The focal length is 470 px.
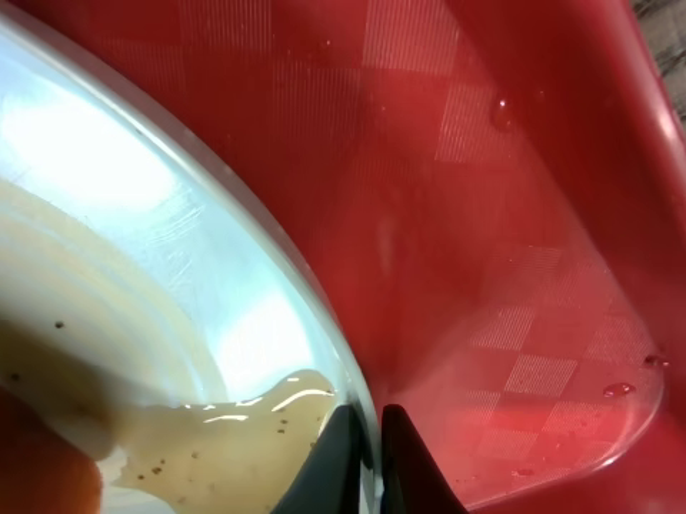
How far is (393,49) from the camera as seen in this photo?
0.06 metres

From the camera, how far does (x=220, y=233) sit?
0.08 m

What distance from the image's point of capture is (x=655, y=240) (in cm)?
7.2

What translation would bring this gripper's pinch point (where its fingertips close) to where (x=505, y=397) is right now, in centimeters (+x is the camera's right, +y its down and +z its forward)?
(3.0, -0.4, 0.5)

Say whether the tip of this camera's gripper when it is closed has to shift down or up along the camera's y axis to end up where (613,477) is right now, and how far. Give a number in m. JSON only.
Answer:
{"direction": "down", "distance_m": 0.019}

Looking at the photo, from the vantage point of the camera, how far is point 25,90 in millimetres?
70

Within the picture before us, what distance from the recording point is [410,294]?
86 millimetres

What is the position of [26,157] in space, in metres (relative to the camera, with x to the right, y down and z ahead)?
(-0.050, -0.016, 0.076)

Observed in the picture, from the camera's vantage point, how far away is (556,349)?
0.09 metres

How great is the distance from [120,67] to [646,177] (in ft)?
0.26

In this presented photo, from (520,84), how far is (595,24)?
0.01 metres

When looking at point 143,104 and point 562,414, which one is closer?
point 143,104

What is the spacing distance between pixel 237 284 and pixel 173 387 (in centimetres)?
3.4

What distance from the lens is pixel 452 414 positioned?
10.4 cm

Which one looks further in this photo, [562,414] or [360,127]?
[562,414]

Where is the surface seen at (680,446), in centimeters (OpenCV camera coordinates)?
(7.4, 4.2, 9.7)

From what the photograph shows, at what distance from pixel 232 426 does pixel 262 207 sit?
0.06 meters

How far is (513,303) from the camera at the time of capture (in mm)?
85

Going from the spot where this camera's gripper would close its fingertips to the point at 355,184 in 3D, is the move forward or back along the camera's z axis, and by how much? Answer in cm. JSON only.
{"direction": "back", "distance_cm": 2.0}

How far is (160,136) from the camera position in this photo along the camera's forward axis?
0.07m

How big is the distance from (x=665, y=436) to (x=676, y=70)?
0.08 m

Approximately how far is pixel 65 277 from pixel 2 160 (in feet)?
0.08

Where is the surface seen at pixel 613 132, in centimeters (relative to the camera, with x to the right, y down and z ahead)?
(3.9, -1.8, 6.4)

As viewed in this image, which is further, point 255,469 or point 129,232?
point 255,469

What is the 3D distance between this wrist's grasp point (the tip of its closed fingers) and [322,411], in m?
0.01
